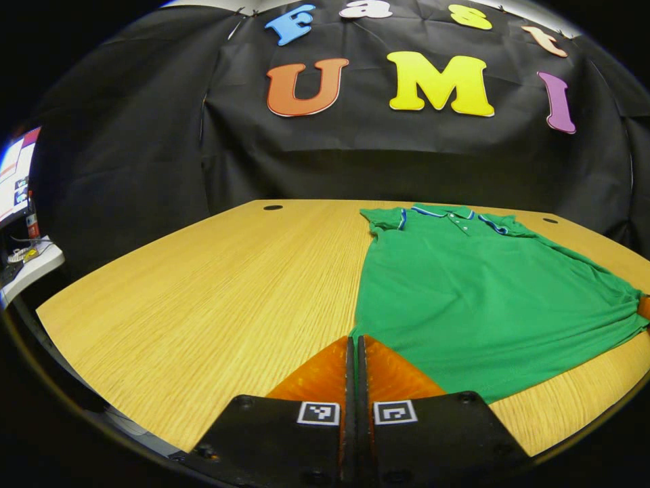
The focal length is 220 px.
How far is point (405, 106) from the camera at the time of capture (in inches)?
20.44

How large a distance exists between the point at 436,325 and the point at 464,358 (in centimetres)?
4.2

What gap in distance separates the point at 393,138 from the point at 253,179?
497 millimetres

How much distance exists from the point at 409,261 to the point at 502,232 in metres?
0.242

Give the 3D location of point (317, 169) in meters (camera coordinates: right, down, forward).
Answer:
(-0.030, -0.272, 0.670)

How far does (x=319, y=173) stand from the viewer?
673mm

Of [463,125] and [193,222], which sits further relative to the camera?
[193,222]

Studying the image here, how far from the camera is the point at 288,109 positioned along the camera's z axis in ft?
2.007

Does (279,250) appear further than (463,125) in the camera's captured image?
No

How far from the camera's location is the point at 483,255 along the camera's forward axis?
0.240m

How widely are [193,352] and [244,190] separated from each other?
70.9 cm

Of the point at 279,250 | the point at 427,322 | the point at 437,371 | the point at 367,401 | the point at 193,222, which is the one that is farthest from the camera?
the point at 193,222

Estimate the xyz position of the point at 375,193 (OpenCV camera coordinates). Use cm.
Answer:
(15.5, -18.1, 65.2)

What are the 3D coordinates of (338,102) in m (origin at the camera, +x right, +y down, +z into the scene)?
(0.021, -0.531, 0.574)

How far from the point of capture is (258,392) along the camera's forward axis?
0.111 metres

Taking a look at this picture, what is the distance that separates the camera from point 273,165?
2.267ft

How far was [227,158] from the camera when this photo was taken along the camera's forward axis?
70.1cm

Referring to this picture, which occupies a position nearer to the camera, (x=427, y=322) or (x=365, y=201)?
(x=427, y=322)

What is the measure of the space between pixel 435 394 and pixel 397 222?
0.350 meters

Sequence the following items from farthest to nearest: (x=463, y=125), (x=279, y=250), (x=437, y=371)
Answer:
(x=463, y=125), (x=279, y=250), (x=437, y=371)

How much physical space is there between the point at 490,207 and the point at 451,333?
2.077ft

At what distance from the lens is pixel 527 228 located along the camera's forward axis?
0.334 metres

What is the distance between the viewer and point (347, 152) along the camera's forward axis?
0.621m
